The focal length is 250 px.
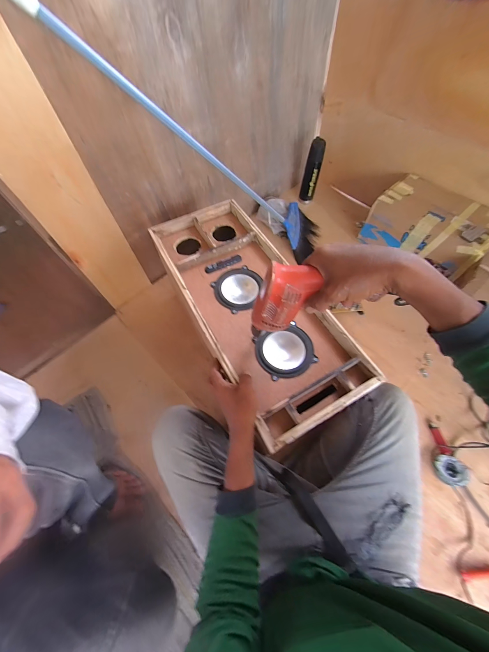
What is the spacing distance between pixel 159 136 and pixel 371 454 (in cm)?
95.0

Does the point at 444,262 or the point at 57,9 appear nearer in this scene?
the point at 57,9

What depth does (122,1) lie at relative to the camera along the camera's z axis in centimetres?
48.3

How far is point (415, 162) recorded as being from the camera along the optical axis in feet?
2.945

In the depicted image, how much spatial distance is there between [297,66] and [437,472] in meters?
1.287

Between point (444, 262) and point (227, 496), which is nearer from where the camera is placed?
point (227, 496)

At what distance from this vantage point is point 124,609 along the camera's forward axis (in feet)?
1.433

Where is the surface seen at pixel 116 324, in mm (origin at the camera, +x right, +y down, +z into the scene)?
(-457, -7, 899)

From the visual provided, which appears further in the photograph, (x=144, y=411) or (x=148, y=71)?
(x=144, y=411)

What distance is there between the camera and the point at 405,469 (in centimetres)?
54.5

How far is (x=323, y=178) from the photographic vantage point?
1.221m

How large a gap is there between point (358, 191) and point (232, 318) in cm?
95.5

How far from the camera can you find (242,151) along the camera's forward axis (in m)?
0.887

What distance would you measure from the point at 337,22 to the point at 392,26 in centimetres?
18.2

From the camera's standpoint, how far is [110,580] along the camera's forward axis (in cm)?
46.2

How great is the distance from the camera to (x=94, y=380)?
2.644ft

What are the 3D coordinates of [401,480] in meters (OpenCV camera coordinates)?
(0.332, 0.326, 0.533)

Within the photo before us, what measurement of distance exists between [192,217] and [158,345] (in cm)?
42.0

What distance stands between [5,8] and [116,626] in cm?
101.1

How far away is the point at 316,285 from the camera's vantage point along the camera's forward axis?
1.132ft

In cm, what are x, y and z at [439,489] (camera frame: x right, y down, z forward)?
(49.1, 41.0, 63.4)

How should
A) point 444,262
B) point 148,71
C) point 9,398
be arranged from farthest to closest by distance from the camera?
point 444,262 → point 148,71 → point 9,398

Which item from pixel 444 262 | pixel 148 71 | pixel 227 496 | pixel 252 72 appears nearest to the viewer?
pixel 227 496
